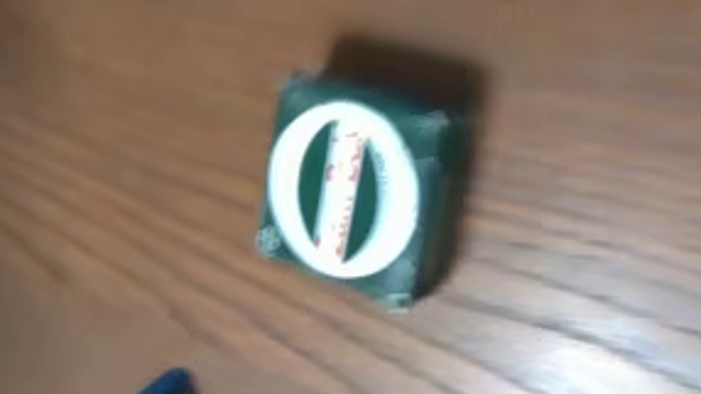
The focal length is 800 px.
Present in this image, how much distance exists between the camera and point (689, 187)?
0.718 feet

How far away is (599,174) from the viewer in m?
0.234

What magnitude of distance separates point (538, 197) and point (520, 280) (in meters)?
0.028

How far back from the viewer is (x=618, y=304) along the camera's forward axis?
23.8 cm

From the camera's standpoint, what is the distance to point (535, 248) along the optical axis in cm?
25.1

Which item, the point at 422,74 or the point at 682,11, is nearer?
the point at 682,11

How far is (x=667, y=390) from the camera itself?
233mm

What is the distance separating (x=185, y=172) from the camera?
0.337 m

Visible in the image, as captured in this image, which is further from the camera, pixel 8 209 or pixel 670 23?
pixel 8 209

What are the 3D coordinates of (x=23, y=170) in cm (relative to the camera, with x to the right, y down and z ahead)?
(-15.2, -1.4, 39.9)

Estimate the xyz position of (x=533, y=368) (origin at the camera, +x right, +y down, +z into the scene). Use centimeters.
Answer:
(6.0, 5.6, 25.8)

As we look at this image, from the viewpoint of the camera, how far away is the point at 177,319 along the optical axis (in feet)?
1.161

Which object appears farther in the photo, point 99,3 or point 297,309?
point 99,3

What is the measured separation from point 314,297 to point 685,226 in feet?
0.465

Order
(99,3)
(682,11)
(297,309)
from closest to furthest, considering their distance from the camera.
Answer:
(682,11) → (297,309) → (99,3)

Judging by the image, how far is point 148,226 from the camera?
355mm

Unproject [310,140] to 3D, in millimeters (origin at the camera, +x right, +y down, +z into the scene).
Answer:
(-12, -19, 265)

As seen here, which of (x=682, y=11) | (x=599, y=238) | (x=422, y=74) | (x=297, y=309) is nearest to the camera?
(x=682, y=11)

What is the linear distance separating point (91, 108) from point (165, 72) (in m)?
0.049

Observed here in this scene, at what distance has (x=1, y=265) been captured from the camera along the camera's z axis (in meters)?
0.421

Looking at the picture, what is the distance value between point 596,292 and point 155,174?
19.3cm

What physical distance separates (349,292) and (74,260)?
0.154 metres
